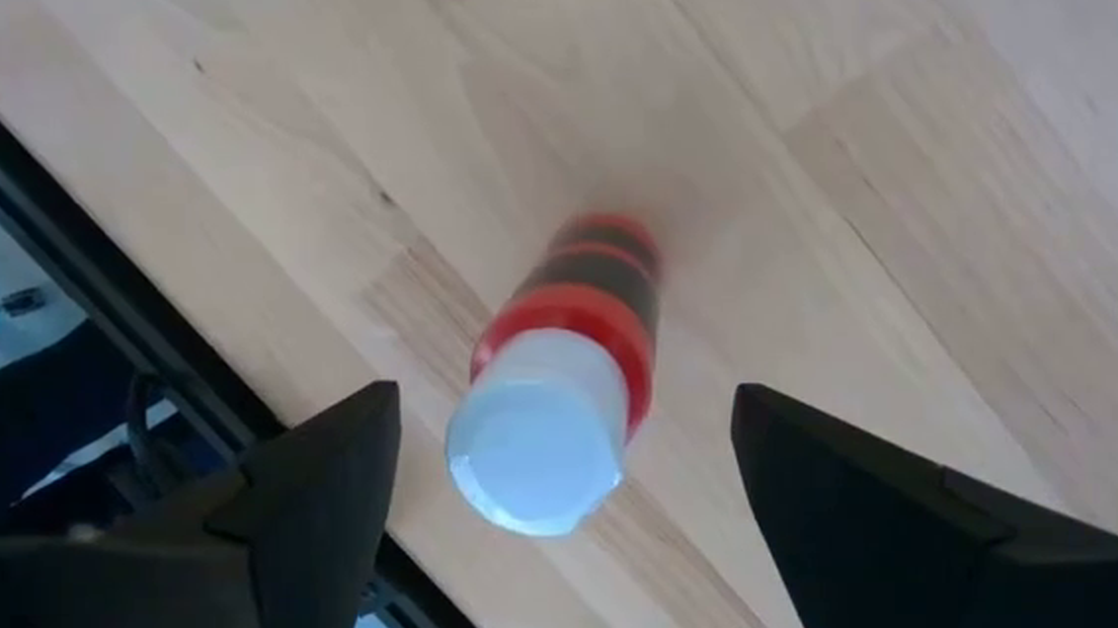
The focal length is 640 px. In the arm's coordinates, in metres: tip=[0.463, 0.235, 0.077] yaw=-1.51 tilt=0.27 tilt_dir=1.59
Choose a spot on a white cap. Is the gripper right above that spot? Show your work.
White cap: pixel (536, 437)
Where the gripper would land: (574, 410)
Offset right in the picture ~ -0.003 m
Offset up in the picture ~ 0.004 m
Picture right, in the arm's axes = (cos(yaw), sin(yaw)) = (cos(-1.51), sin(-1.51)) = (0.061, -0.998)
Picture up, in the arm's axes = (-sin(yaw), cos(yaw)) = (0.998, 0.061)
Move = offset right * picture right + offset up * picture up = -0.003 * (0.061, -0.998) + 0.004 * (0.998, 0.061) = (0.004, 0.003) m
New position = tip + move = (0.463, 0.235) + (0.004, 0.003) = (0.467, 0.238) m
Distance to move = sqrt(0.004**2 + 0.003**2) = 0.005 m
Lined up (within 0.02 m)? 0.005 < 0.02, so yes
